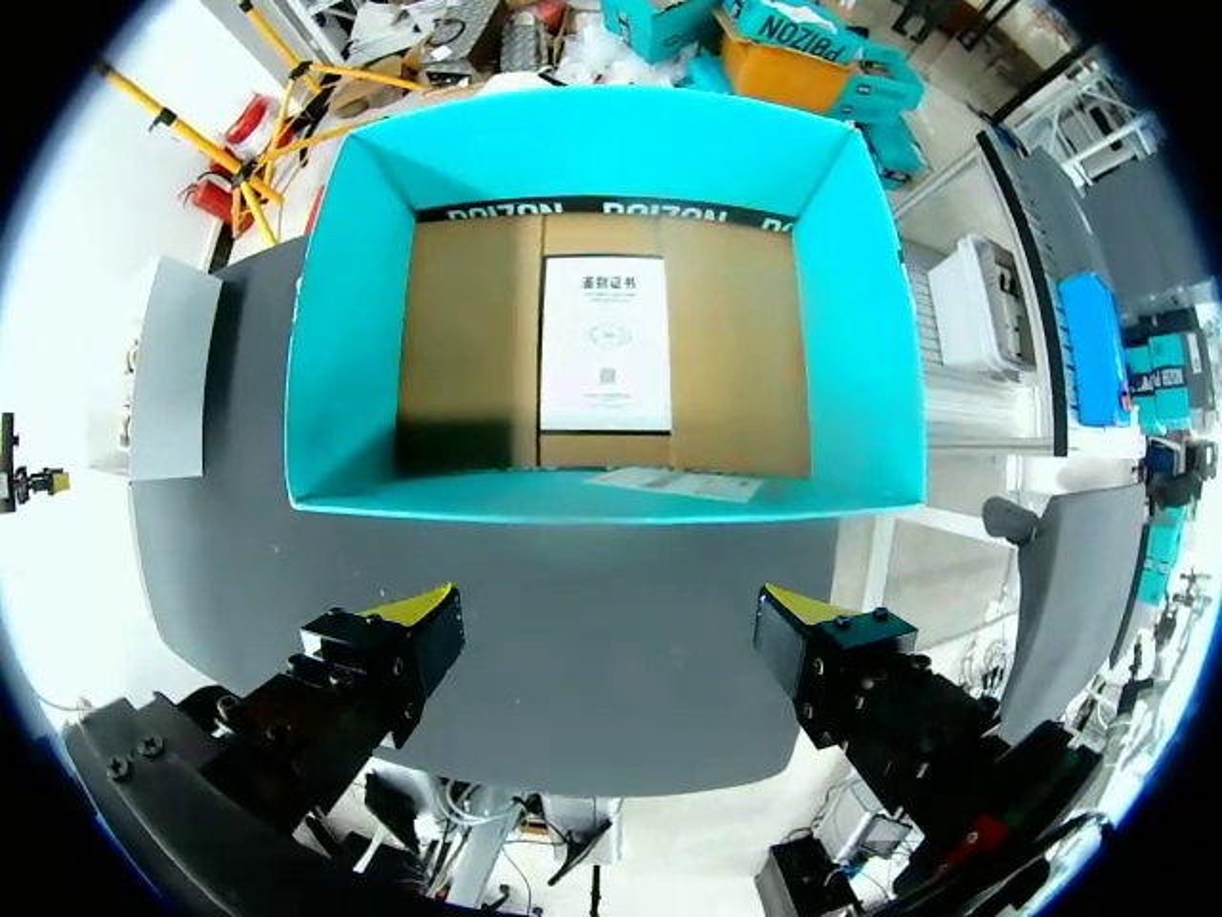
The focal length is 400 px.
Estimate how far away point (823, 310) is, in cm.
30.4
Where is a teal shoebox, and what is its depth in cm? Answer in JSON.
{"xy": [344, 306], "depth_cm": 24.1}
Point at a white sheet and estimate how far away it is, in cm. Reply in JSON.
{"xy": [602, 342], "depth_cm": 34.5}
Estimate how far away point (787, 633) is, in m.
0.091
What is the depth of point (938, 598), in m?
1.088
